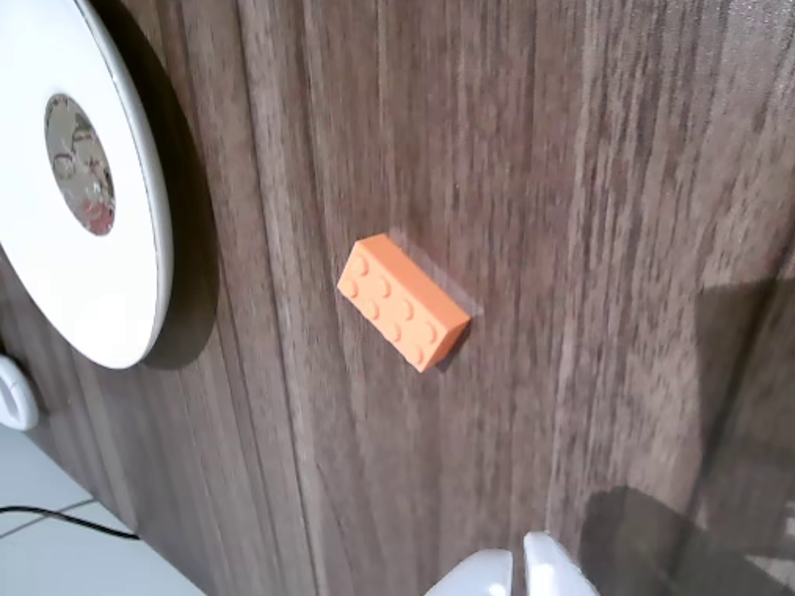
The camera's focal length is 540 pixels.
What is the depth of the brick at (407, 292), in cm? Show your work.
True size ≈ 2.0 cm
Endpoints: (375, 325), (427, 273)
Size in the image = √((427 − 375)² + (325 − 273)²) = 74 px
Depth = focal length × true size / size in the image = 540 × 2.0 / 74 = 14.6 cm
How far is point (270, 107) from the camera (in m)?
0.16
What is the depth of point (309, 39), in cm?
14.2
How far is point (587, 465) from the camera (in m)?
0.13
